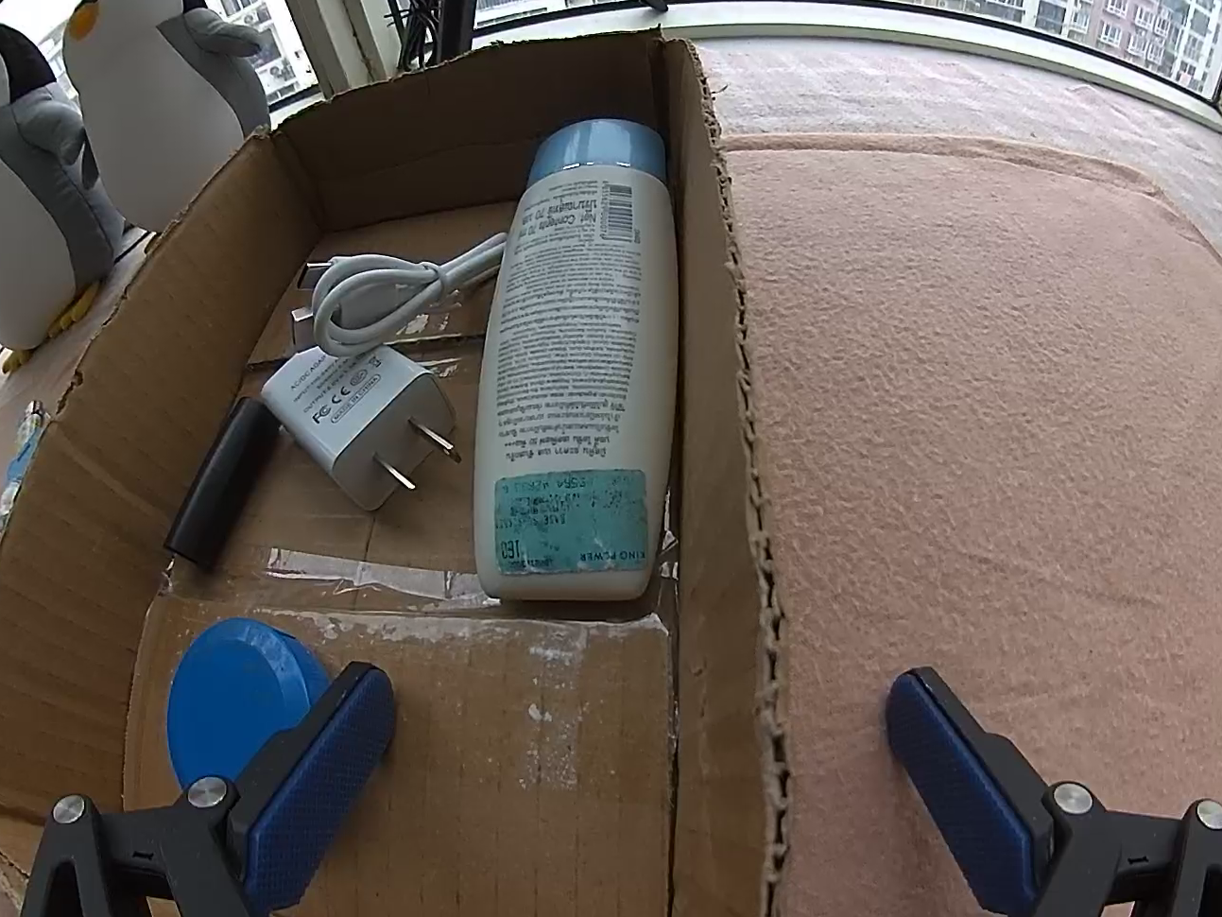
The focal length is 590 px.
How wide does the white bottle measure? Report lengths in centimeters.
Approximately 3.8 cm.
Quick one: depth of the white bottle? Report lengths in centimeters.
Approximately 10.5 cm.
